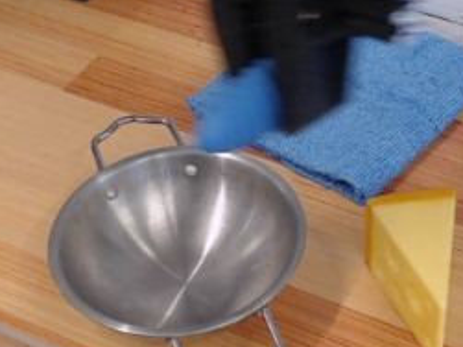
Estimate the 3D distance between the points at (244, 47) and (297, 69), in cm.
2.6
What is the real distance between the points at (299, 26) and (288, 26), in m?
0.004
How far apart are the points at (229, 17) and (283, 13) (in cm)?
2.5
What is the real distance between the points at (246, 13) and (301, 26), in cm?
2.9
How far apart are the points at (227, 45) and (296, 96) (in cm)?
3.0
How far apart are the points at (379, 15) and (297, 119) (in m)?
0.05
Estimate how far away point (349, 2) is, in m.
0.33
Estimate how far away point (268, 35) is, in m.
0.37
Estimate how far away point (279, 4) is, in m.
0.34
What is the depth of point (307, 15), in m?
0.33
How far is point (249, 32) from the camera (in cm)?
36.0
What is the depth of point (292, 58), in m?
0.34
